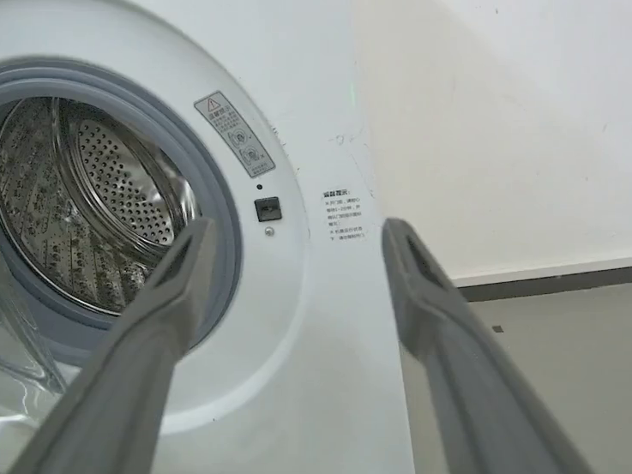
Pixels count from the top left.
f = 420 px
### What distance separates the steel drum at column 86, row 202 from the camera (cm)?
76.2 centimeters

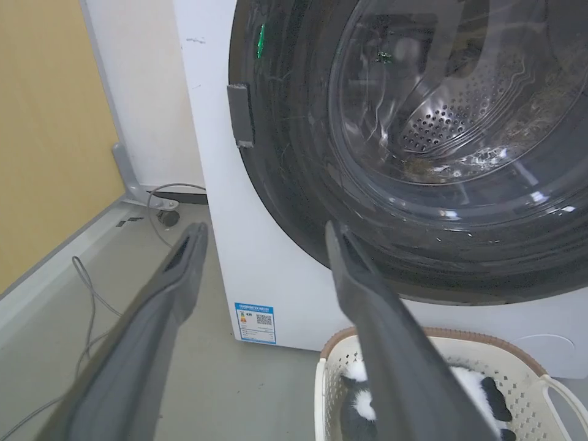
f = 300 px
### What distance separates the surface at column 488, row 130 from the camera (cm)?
37.6 centimeters

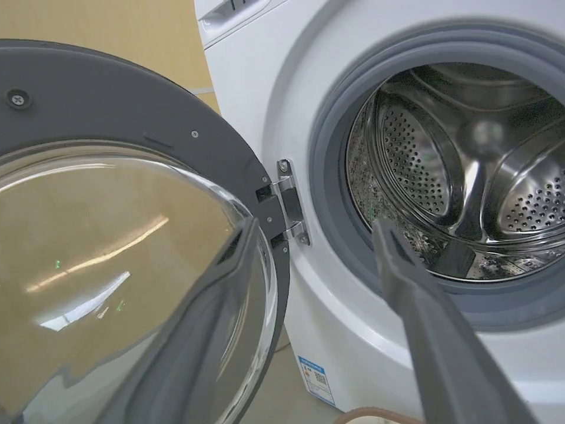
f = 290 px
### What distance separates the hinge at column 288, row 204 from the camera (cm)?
43.3 centimeters

